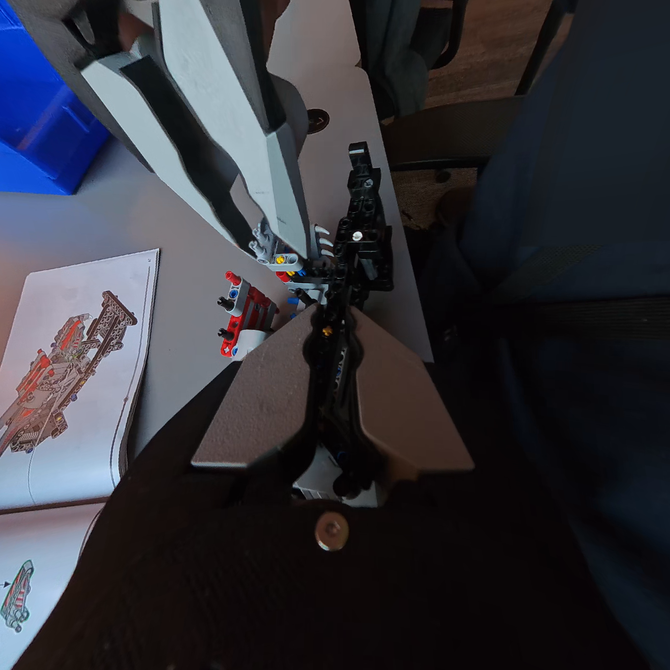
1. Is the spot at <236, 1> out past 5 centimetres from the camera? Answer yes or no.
Yes
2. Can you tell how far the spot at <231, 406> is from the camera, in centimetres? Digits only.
7.9
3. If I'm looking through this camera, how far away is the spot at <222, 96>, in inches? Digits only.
3.9
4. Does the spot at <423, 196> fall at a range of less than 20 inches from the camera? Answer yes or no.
No
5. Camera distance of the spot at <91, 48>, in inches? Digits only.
4.1
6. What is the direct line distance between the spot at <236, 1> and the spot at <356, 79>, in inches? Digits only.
11.0
